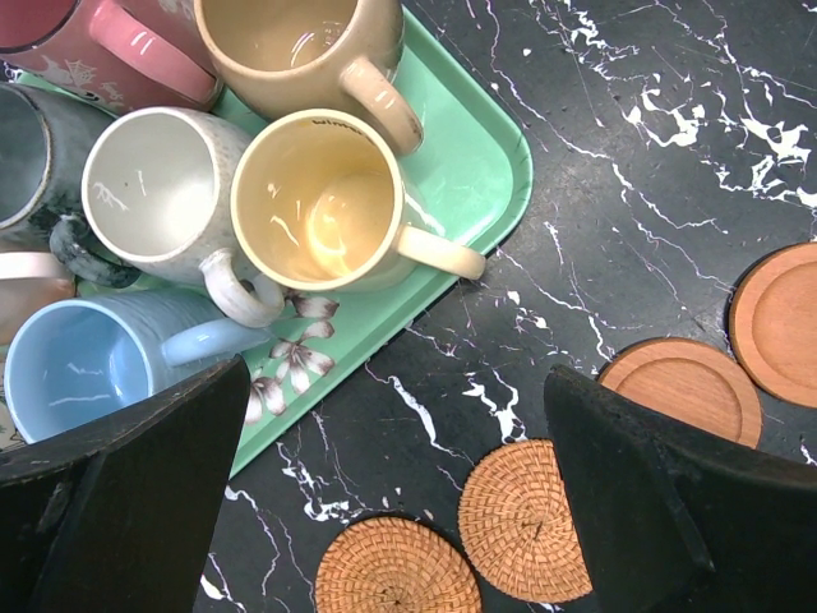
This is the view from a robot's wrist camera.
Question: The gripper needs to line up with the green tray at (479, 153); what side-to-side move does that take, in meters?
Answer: 0.049 right

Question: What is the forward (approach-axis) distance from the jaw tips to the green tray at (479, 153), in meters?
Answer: 0.184

